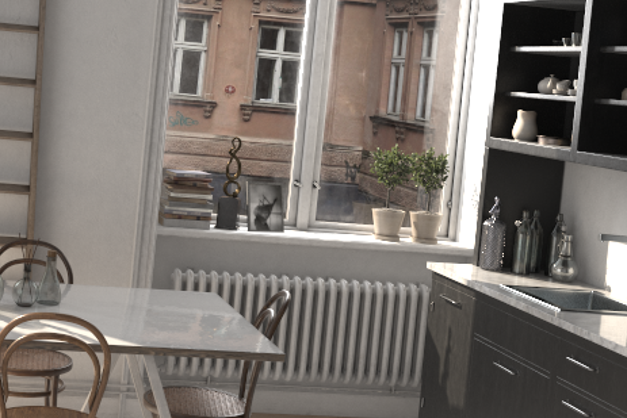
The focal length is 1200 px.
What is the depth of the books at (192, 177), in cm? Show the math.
Edges: (167, 176), (212, 177)
True size ~ 23.4 cm
Apparent size = sqrt((212 - 167)**2 + (177 - 176)**2) = 45 px
Distance = focal length * true size / apparent size = 1200 * 23.4 / 45 = 624.0 cm
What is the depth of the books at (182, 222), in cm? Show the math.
Edges: (158, 219), (211, 224)
True size ~ 27.5 cm
Apparent size = sqrt((211 - 158)**2 + (224 - 219)**2) = 53 px
Distance = focal length * true size / apparent size = 1200 * 27.5 / 53 = 622.6 cm
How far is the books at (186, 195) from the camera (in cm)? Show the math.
Edges: (166, 194), (213, 196)
True size ~ 24.8 cm
Apparent size = sqrt((213 - 166)**2 + (196 - 194)**2) = 47 px
Distance = focal length * true size / apparent size = 1200 * 24.8 / 47 = 633.2 cm
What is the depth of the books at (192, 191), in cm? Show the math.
Edges: (166, 190), (212, 192)
True size ~ 24.0 cm
Apparent size = sqrt((212 - 166)**2 + (192 - 190)**2) = 46 px
Distance = focal length * true size / apparent size = 1200 * 24.0 / 46 = 626.1 cm
